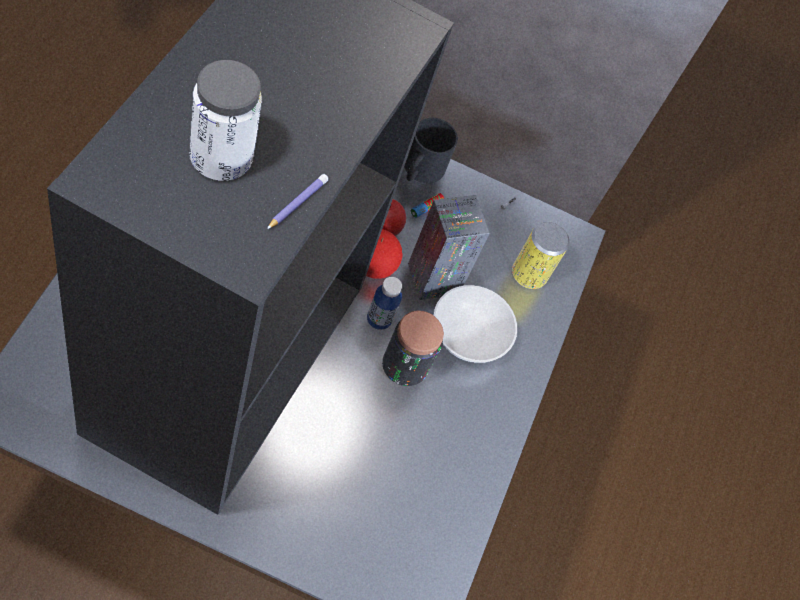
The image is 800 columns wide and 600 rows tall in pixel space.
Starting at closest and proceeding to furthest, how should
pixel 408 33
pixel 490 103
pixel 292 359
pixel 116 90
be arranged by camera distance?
pixel 408 33, pixel 292 359, pixel 490 103, pixel 116 90

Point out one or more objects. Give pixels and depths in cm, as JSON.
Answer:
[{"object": "jar", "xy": [413, 348], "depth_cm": 170.5}, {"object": "bowl", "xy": [476, 323], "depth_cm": 189.3}]

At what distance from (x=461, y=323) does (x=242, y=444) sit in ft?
1.416

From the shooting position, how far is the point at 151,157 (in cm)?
115.7

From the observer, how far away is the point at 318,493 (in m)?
1.695

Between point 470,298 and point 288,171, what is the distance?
2.486ft

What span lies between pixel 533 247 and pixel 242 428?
0.564 meters

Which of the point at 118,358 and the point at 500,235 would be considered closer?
the point at 118,358

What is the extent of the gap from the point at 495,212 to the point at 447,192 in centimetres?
9.4

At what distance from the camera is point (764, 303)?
3059 mm

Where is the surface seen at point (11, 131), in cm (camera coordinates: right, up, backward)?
(-98.5, 42.7, -284.1)

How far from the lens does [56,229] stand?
1174 mm

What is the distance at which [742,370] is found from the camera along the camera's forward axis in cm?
293.7

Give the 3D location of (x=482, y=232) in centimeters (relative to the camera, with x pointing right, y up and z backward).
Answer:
(12.9, 10.5, -174.8)

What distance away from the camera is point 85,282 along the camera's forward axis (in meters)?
1.242

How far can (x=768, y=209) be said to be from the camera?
10.587 feet

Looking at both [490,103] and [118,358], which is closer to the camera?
[118,358]

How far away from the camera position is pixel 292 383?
175.9 centimetres
